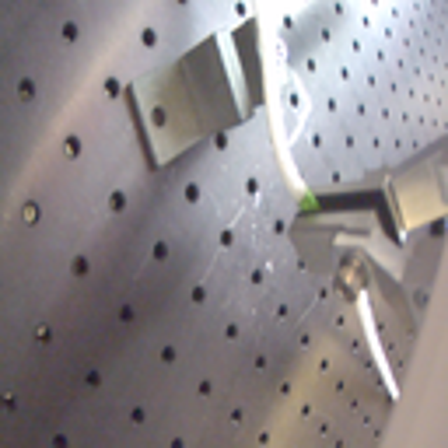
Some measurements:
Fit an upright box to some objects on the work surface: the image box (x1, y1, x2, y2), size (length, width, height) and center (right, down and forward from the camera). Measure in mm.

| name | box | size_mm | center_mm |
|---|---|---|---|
| metal bracket | [130, 21, 262, 168] | [50, 29, 29] | [-9, -41, 149] |

